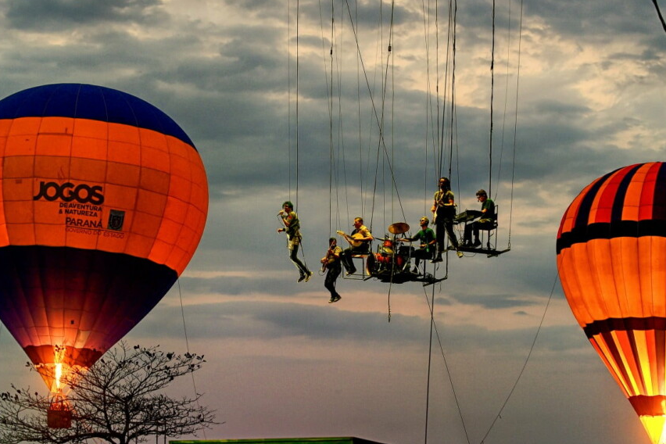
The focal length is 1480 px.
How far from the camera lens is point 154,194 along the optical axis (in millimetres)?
40594

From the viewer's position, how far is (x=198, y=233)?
42.9m

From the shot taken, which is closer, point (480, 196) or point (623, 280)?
point (480, 196)

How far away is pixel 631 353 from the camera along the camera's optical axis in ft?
131

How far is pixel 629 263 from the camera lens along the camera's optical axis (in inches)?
1547

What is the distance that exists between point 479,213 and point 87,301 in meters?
12.6

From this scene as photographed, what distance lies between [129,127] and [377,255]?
33.9ft

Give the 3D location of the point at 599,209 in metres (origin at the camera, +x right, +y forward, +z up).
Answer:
(7.25, 40.07, 0.35)

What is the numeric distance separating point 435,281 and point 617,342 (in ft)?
29.7

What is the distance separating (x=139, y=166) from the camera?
1586 inches

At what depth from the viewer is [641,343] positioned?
3967 centimetres

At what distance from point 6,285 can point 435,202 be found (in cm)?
1305

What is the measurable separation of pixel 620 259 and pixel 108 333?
14.0m

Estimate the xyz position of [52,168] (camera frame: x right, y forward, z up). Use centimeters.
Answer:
(-744, 3958, 142)

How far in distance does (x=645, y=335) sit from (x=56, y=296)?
619 inches

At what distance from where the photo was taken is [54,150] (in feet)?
130

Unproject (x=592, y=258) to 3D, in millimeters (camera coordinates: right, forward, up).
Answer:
(7013, 39940, -984)

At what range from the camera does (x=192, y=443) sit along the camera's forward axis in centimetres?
2546

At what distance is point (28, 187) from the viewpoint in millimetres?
39622
